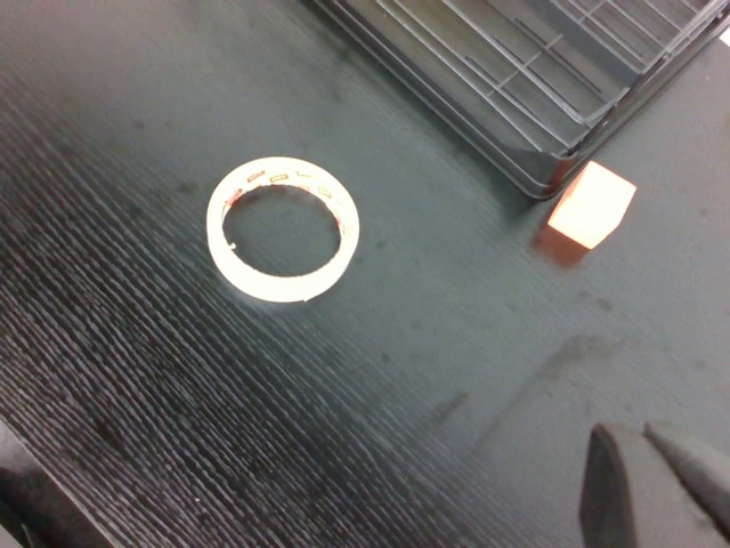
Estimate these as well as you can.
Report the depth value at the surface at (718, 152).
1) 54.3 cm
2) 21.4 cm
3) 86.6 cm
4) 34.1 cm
1)

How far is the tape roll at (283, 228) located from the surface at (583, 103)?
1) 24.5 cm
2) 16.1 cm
1)

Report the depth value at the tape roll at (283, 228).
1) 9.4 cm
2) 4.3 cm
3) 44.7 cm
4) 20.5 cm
3)

